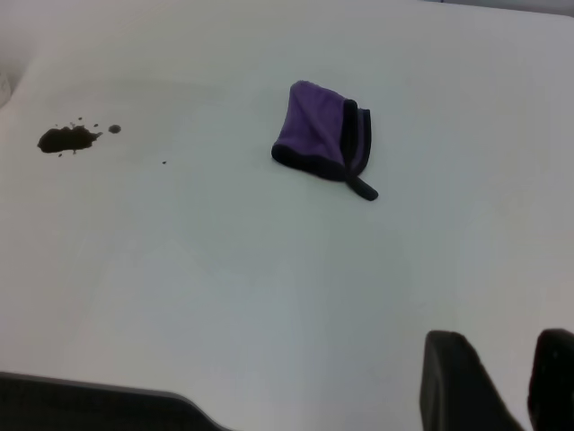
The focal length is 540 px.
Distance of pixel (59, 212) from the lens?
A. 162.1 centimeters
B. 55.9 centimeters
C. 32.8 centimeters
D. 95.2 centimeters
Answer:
B.
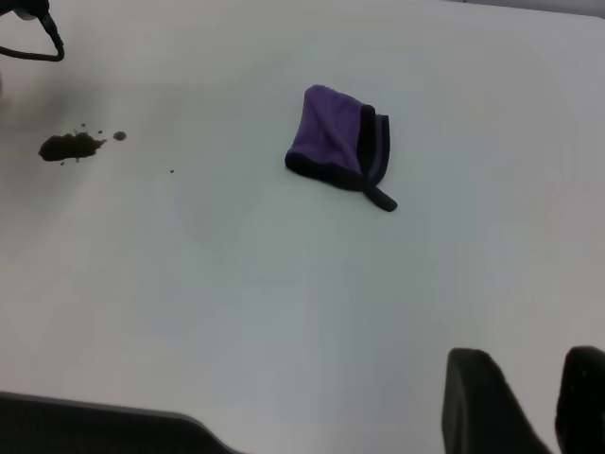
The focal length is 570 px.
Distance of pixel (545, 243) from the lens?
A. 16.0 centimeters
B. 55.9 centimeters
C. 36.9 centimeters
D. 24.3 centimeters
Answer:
B.
